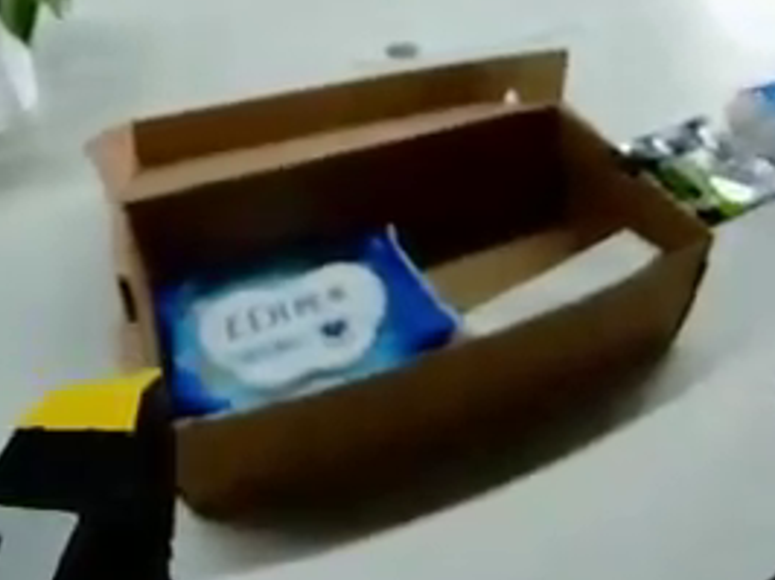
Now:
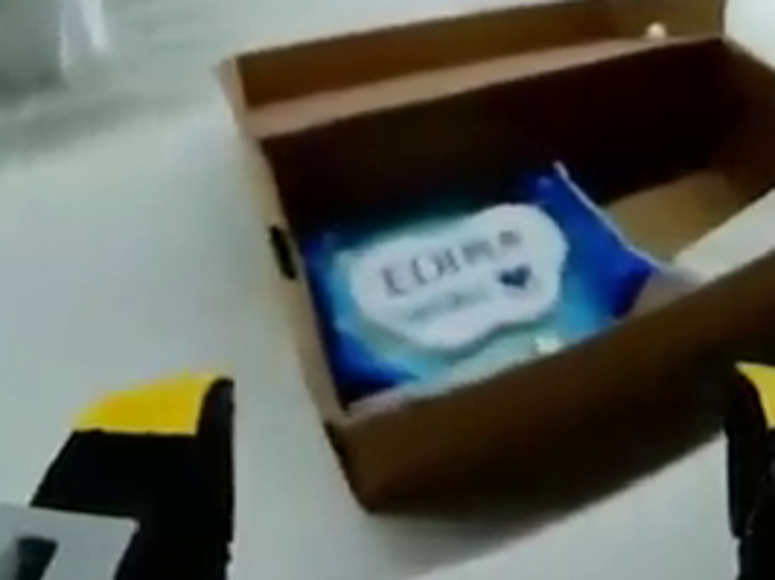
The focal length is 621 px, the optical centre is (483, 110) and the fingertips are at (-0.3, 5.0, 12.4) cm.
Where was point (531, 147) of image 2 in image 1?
[373, 209]
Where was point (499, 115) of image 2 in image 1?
[340, 181]
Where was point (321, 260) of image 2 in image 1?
[175, 307]
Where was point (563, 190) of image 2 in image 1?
[390, 251]
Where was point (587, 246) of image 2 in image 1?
[403, 302]
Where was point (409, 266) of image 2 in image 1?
[247, 315]
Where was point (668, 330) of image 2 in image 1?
[438, 379]
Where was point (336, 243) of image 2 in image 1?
[193, 292]
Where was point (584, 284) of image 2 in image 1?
[395, 336]
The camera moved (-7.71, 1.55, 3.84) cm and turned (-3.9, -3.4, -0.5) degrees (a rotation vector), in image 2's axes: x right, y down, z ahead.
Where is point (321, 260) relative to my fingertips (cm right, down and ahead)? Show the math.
Same point in image 1: (175, 307)
Lens distortion: too large to triangulate
Depth by eye ≈ 29.6 cm
Right of the camera ≈ -8.0 cm
Down from the camera ≈ 7.5 cm
From the fingertips = (right, down, depth) - fingertips = (-8.0, 7.5, 29.6) - (-0.3, 5.0, 12.4) = (-7.7, 2.5, 17.2) cm
If I closed now, would that point be between the fingertips? no
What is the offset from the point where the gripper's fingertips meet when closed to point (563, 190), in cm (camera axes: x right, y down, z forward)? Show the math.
Same point in image 1: (390, 251)
Lens distortion: small
With the camera's turn undone = (390, 251) rotated by (3.9, 3.4, 0.5) degrees = (427, 206)
Disparity in x = 427 - 563 = -136 px
Pixels from centre = 427 - 483 = -56 px
Depth = (focal length × move right - pixels from centre × move ahead) / disparity = (621 × (-7.71) - (-56) × 3.84) / (-136) = (-4787.91 - (-215.04)) / (-136) = -4572.87 / (-136) = 33.6 cm
Right of the camera = (x - centre x) × depth / focal length = (563 - 483) × 33.6 / 621 = 4.3 cm
Down from the camera = (y - centre y) × depth / focal length = (190 - 110) × 33.6 / 621 = 4.3 cm
From the fingertips = (right, down, depth) - fingertips = (4.3, 4.3, 33.6) - (-0.3, 5.0, 12.4) = (4.6, -0.7, 21.2) cm
If I closed now, would that point be between the fingertips? no
